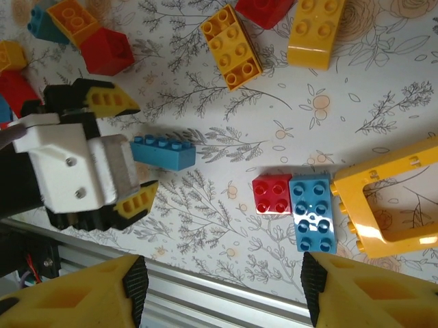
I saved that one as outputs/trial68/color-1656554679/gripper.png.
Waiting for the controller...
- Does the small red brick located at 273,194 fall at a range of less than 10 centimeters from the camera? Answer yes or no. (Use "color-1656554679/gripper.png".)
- No.
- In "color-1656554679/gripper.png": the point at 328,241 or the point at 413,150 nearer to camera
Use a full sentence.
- Of the point at 328,241 and the point at 413,150, the shallower in depth is the point at 413,150.
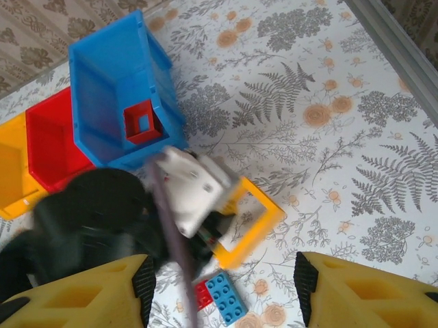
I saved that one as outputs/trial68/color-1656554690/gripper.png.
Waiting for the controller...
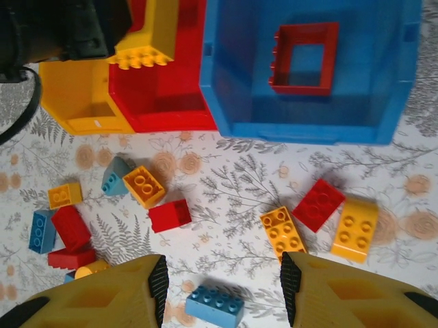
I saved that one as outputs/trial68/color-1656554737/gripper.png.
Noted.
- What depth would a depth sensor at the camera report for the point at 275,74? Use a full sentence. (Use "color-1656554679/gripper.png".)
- The distance from the camera to the point at 275,74 is 22.9 centimeters.
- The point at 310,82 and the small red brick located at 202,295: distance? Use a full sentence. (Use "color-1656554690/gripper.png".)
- Taking depth into account, the point at 310,82 and the small red brick located at 202,295 are 37.7 centimeters apart.
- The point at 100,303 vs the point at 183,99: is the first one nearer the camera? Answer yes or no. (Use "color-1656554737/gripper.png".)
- Yes.
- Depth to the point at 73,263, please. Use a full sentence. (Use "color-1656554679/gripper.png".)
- Relative to the camera, the point at 73,263 sits at a depth of 41.9 centimeters.
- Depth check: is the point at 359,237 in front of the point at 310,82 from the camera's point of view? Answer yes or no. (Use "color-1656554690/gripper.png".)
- Yes.
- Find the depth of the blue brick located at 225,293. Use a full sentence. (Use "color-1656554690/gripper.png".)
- The distance between the camera and the blue brick located at 225,293 comes out to 37.2 centimeters.
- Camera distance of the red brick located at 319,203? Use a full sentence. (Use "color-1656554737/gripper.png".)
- The photo places the red brick located at 319,203 at a depth of 27.0 centimeters.
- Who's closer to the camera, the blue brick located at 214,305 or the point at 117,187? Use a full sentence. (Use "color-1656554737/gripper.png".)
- Of the blue brick located at 214,305 and the point at 117,187, the lower depth value goes to the blue brick located at 214,305.
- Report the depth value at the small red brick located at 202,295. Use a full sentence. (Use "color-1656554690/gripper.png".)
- The depth of the small red brick located at 202,295 is 38.9 centimeters.
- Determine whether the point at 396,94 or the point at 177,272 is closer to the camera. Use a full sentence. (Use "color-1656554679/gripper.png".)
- Checking the point at 396,94 against the point at 177,272, the one with less depth is the point at 396,94.
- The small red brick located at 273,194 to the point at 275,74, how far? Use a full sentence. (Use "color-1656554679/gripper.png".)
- The segment joining the small red brick located at 273,194 and the point at 275,74 has a length of 10.3 centimeters.
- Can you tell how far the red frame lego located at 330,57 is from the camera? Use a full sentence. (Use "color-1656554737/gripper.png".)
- The camera is separated from the red frame lego located at 330,57 by 25.6 centimeters.
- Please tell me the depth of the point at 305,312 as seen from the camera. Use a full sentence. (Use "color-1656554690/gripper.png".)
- The point at 305,312 appears at a camera distance of 8.4 centimeters.
